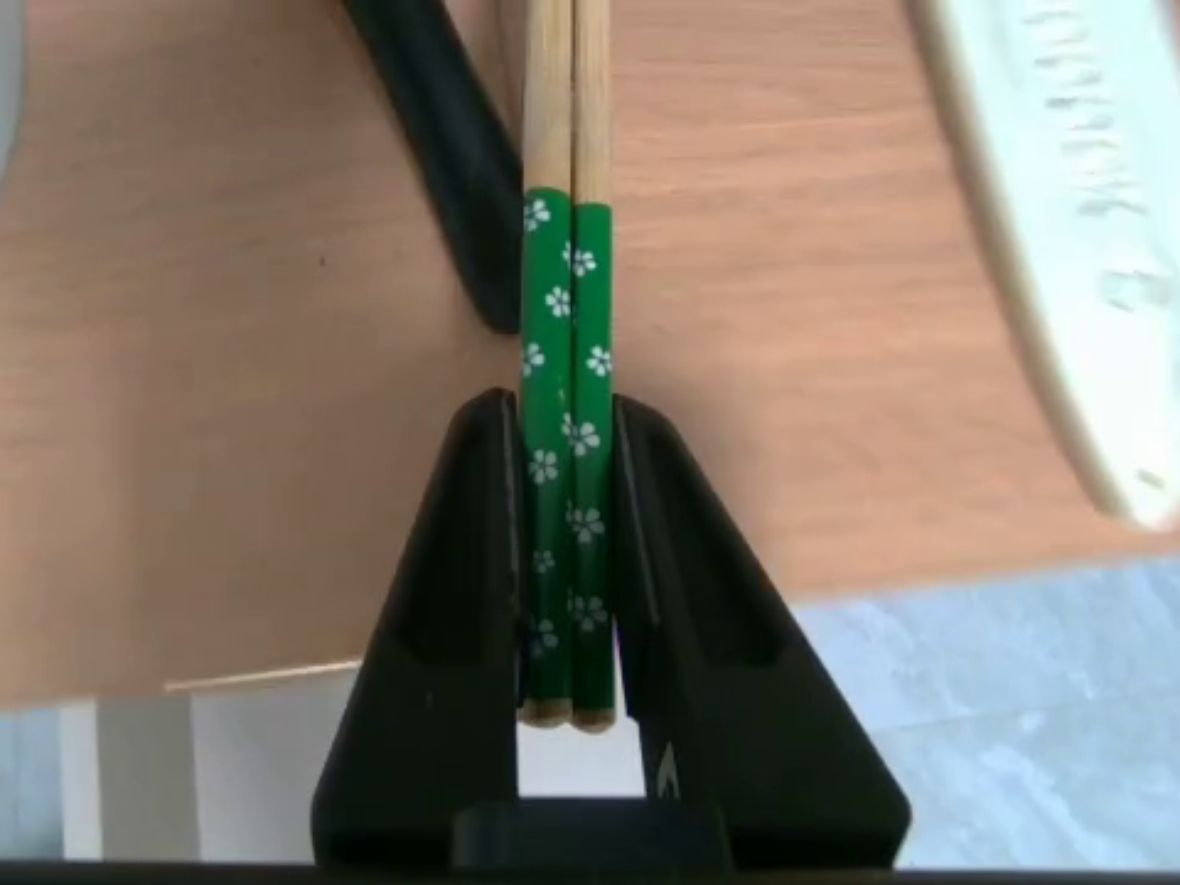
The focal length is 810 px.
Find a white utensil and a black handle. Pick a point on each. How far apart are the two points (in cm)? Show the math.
White utensil: at (1095, 247), depth ≈ 17.7 cm
Black handle: at (428, 148), depth ≈ 16.1 cm
Offset in the image plane ≈ 14.8 cm
Depth offset = 17.7 - 16.1 = 1.6 cm
Distance = √(offset in the image plane² + depth offset²) = √(14.8² + 1.6²) = 14.9 cm
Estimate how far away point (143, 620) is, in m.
0.16
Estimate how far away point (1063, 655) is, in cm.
90.5
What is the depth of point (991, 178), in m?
0.18
